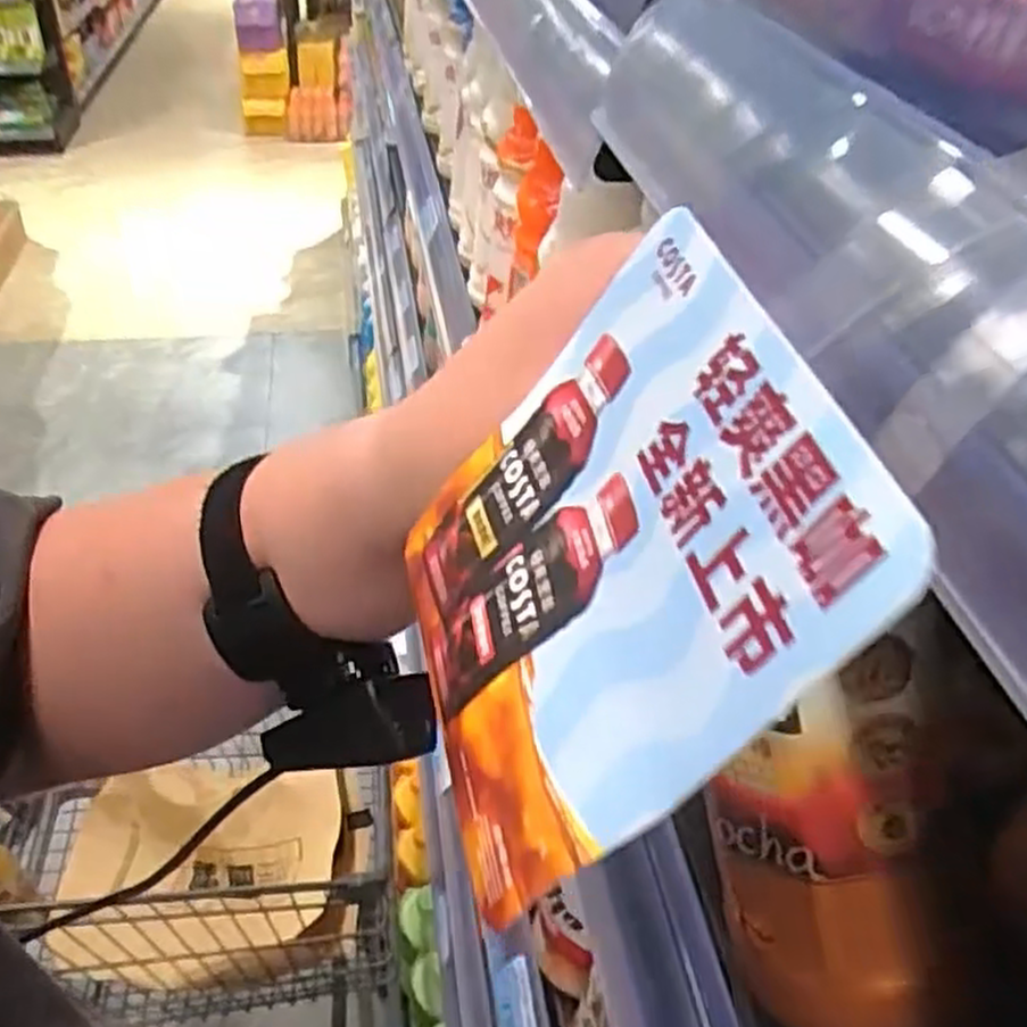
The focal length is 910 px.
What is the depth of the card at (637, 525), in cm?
13.3
